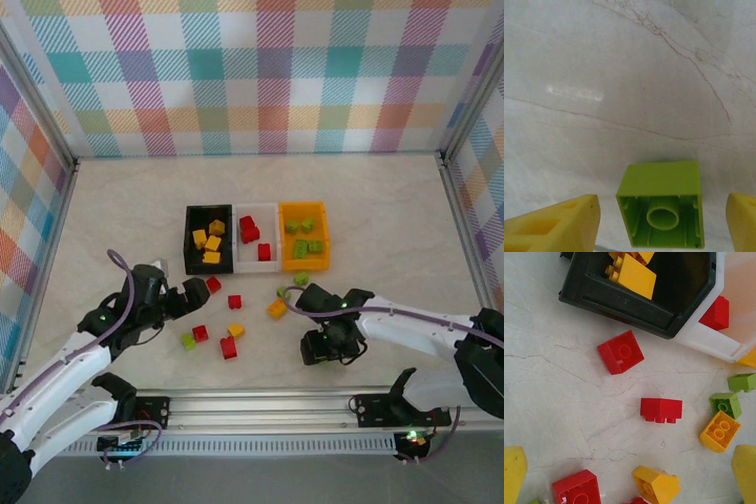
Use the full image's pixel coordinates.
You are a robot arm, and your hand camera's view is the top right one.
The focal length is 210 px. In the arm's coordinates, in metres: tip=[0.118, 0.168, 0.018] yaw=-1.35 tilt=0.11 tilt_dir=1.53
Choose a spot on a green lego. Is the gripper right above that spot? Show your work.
Green lego: pixel (661, 202)
Spot straight below the gripper: (662, 204)
Gap right in the picture ≈ 0.000 m
Gap up in the picture ≈ 0.009 m
Picture right, in the arm's axes = (cos(yaw), sin(yaw)) = (cos(-1.35), sin(-1.35)) = (0.219, -0.976)
Picture up, in the arm's axes = (-sin(yaw), cos(yaw)) = (0.976, 0.219)
Move = gap right × picture right + gap up × picture up = 0.000 × (0.219, -0.976) + 0.009 × (0.976, 0.219) = (0.009, 0.002) m
Goal = tip + move = (0.118, 0.168) + (0.009, 0.002) = (0.127, 0.170) m
Distance to move = √(0.009² + 0.002²) = 0.009 m
Lined up (within 0.02 m)? 0.009 < 0.02, so yes
